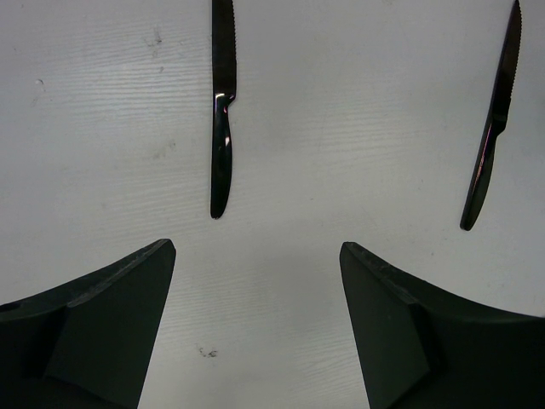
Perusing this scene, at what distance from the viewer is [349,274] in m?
0.137

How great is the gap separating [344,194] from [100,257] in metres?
0.219

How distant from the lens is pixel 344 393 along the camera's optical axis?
0.333m

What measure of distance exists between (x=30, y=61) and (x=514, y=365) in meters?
0.326

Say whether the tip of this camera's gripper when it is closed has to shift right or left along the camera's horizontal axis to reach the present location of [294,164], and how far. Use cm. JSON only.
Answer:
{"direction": "right", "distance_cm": 2.7}

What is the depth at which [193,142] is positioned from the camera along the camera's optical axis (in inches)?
10.88

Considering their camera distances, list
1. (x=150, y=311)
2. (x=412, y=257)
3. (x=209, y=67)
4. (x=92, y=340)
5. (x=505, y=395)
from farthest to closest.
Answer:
(x=412, y=257), (x=209, y=67), (x=150, y=311), (x=92, y=340), (x=505, y=395)

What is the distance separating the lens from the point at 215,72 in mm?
269

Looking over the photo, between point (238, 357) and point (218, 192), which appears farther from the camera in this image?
point (238, 357)

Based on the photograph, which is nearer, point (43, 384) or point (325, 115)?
point (43, 384)

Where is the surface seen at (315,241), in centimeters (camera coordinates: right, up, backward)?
(4.2, -2.9, -30.5)

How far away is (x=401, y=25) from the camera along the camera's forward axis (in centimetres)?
29.0

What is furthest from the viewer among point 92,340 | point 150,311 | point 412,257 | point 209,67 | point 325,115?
point 412,257

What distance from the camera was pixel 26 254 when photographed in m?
0.268

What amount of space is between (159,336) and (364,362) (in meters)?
0.229

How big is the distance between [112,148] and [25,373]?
23.4 centimetres

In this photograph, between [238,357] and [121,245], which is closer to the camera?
[121,245]

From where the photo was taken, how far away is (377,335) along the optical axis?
0.101m

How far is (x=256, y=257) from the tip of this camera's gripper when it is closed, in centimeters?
15.2

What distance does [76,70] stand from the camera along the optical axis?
0.837 ft

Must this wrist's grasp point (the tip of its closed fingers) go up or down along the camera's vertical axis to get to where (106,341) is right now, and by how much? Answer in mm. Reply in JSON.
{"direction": "down", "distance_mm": 19}

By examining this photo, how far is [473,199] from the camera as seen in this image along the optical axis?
0.322 m

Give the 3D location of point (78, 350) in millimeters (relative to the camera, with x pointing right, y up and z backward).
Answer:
(-45, -33, -77)

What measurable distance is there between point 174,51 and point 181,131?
63mm

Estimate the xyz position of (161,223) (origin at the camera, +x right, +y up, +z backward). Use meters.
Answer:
(-0.091, -0.011, -0.281)

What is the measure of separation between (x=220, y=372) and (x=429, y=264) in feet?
0.744

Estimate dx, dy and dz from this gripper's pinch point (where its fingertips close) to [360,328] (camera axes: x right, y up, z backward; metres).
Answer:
(0.039, -0.026, 0.030)
